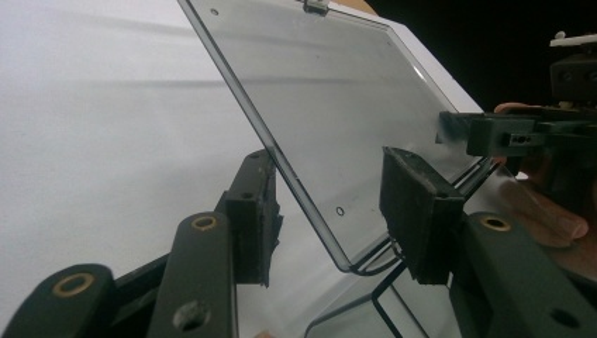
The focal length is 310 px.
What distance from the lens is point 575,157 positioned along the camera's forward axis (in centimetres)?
20.8

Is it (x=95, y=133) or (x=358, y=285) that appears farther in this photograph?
(x=358, y=285)

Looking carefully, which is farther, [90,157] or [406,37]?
[406,37]

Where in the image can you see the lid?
(331, 106)

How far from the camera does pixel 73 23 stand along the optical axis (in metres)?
0.139

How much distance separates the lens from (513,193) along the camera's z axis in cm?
25.3

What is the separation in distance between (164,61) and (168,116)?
0.127ft

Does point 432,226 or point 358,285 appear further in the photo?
point 358,285

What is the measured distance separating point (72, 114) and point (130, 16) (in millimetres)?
80

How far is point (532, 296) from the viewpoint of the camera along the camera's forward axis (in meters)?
0.048

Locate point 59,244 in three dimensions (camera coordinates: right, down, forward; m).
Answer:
(-0.069, 0.022, 0.088)

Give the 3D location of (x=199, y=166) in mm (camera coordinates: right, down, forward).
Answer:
(-42, -1, 130)

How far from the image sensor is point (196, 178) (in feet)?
0.412

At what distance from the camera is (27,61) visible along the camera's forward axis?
116mm

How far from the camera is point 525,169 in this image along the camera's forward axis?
0.244 meters

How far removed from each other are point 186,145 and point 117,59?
5.4cm

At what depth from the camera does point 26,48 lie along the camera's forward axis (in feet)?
0.389

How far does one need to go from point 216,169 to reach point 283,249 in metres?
0.045
